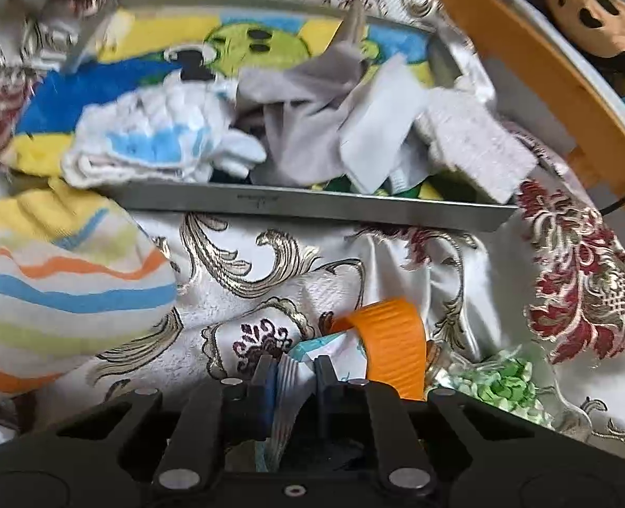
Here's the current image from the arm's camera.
Calculate the distance from the spot at pixel column 453, row 182 to the spot at pixel column 169, row 18. Give it in centimetres.
Approx. 32.2 centimetres
farther from camera: the spot at pixel column 453, row 182 than the spot at pixel column 569, row 85? (yes/no)
No
Quick one: depth of the spot at pixel column 341, row 322 in centimetres?
Approx. 21.2 centimetres
Give me the depth of the spot at pixel column 596, row 245. Give it in centimetres.
Approx. 27.0 centimetres
is the spot at pixel column 144, row 261 closer than 10 centimetres to the camera
(yes/no)
No
